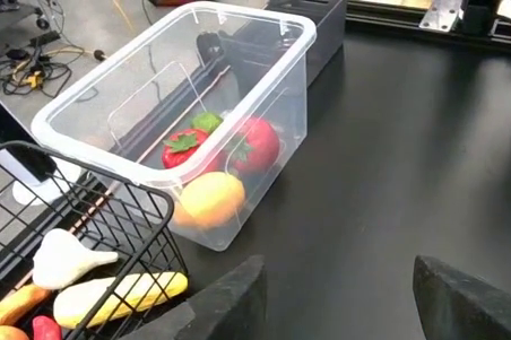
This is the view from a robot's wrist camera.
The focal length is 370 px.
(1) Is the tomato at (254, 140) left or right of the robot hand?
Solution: It's left for the tomato at (254, 140).
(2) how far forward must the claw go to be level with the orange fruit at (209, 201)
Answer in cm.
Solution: Something like 22 cm.
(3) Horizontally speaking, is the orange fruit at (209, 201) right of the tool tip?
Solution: Nope
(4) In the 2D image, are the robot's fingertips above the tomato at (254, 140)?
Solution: Nope.
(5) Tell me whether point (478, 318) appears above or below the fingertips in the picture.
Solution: In the picture, point (478, 318) is below the fingertips.
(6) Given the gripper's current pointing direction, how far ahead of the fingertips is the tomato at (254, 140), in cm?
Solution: 27 cm along the approach axis.
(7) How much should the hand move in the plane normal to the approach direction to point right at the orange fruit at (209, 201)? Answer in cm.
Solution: It's 10 cm left and 6 cm down in the gripper's frame.
